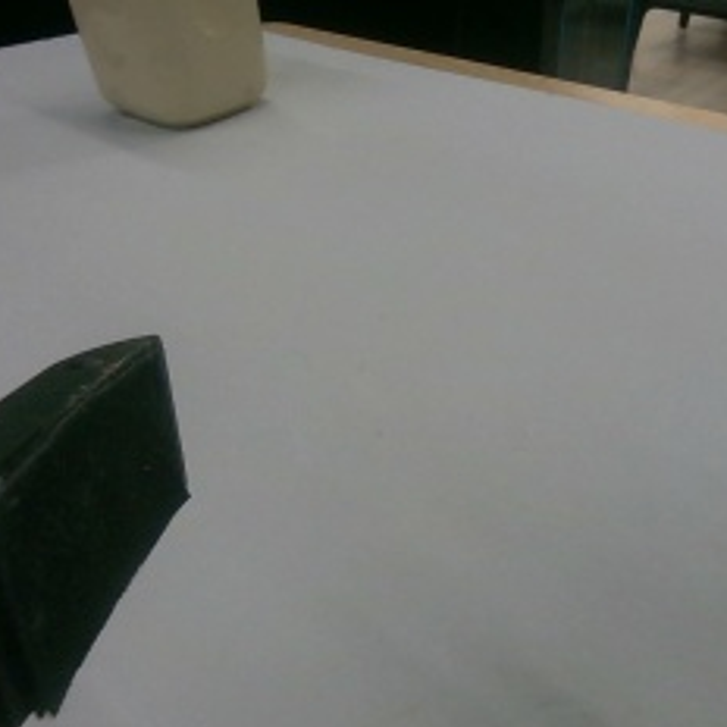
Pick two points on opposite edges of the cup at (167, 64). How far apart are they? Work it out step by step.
True span ≈ 9.5 cm
Endpoints: (92, 64), (264, 64)
Span in the image = 264 - 92 = 172 px
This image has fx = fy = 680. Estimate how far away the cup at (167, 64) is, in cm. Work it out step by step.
Depth = focal length × true span / span in the image = 680 × 9.5 / 172 = 37.6 cm
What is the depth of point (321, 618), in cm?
15.3
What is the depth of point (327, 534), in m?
0.172
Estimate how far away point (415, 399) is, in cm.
21.1
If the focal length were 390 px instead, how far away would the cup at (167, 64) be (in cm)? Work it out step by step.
Depth = focal length × true span / span in the image = 390 × 9.5 / 172 = 21.5 cm
